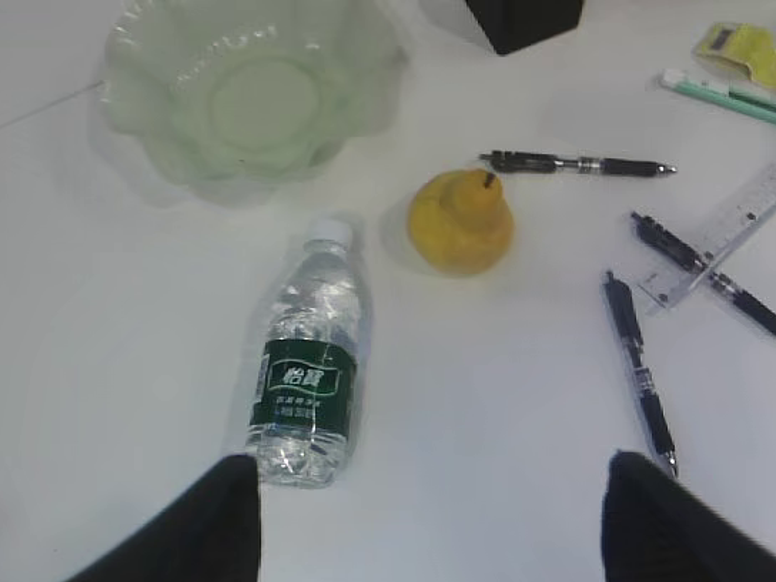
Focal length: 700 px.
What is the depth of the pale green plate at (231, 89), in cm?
52.2
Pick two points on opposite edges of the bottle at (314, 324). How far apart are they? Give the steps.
True size: about 17.7 cm
Edge pixels: (292, 485), (330, 219)
Apparent size = sqrt((330 - 292)^2 + (485 - 219)^2) = 269 px
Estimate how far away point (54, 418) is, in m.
0.481
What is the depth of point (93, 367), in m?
0.493
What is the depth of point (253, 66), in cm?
58.0
